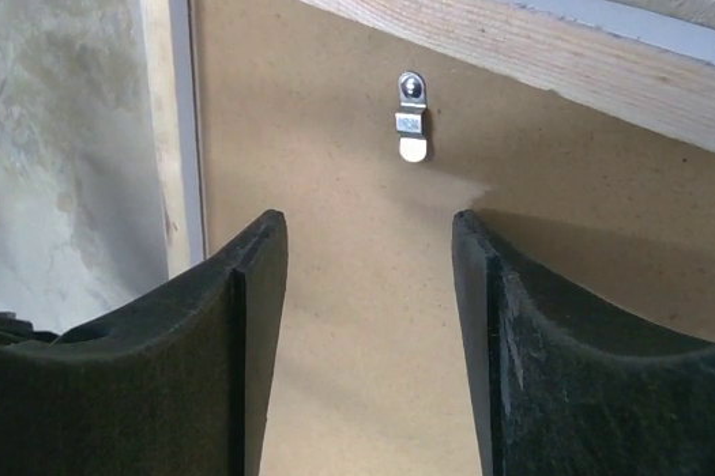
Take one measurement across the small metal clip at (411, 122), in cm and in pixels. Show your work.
Real span ≈ 2.5 cm
Edge pixels: (409, 71), (413, 162)
Span in pixels = √((413 − 409)² + (162 − 71)²) = 91 px
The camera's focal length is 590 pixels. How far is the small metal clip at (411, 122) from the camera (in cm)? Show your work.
Distance from the camera = focal length × real span ÷ span in pixels = 590 × 2.5 ÷ 91 = 16.2 cm
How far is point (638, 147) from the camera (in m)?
0.13
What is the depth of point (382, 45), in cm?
15.6
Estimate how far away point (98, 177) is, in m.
0.30
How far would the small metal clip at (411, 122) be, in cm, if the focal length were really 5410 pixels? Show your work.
Distance from the camera = focal length × real span ÷ span in pixels = 5410 × 2.5 ÷ 91 = 148.6 cm
